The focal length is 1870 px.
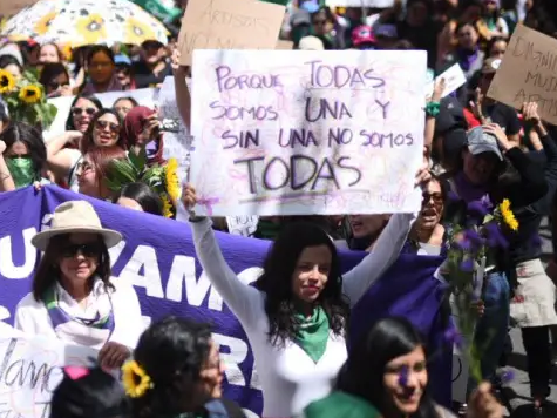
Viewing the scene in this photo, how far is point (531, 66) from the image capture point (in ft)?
32.8

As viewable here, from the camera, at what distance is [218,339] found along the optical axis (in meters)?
6.93

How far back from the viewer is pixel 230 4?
368 inches

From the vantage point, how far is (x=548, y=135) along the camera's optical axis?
10.7 m

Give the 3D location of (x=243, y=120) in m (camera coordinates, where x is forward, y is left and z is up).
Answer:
(6.82, 0.13, 0.32)

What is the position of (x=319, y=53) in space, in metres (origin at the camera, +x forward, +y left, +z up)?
(7.02, -0.15, 0.58)

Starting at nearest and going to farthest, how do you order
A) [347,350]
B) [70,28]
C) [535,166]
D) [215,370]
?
[215,370]
[347,350]
[535,166]
[70,28]

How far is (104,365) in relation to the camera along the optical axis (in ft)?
19.9

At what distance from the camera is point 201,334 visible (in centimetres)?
477

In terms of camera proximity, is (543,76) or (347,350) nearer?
(347,350)

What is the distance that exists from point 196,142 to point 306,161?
0.42 metres

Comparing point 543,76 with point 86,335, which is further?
point 543,76

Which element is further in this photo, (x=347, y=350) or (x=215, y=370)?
(x=347, y=350)

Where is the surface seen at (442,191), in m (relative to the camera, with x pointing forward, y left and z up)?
(8.23, -0.72, 0.07)

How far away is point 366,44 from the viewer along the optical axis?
14.8m

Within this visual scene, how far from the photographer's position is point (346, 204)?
685cm

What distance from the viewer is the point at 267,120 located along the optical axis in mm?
6833

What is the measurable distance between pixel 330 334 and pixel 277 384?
0.25m

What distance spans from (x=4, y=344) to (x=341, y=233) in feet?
7.09

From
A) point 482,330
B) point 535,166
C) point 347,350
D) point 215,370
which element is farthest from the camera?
point 535,166

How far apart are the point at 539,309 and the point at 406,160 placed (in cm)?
244

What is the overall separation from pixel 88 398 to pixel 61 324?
217cm

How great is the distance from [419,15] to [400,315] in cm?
998
